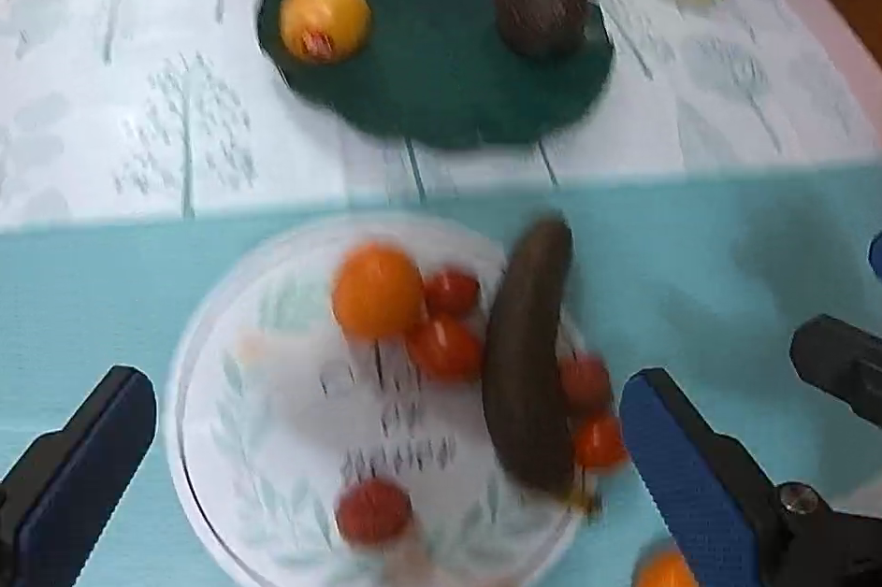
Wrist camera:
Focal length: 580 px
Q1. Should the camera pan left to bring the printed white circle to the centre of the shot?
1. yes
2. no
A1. 1

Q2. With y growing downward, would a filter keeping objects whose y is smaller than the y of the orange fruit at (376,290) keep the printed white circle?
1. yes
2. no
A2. 2

